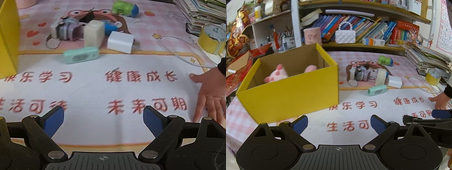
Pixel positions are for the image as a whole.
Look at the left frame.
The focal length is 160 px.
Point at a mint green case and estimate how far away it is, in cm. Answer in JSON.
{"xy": [81, 55], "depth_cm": 29.3}
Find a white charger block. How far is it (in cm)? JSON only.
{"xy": [120, 41], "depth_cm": 31.3}
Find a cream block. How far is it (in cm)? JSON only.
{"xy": [94, 33], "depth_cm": 29.8}
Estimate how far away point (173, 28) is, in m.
0.42
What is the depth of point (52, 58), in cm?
30.9
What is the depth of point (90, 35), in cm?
30.4
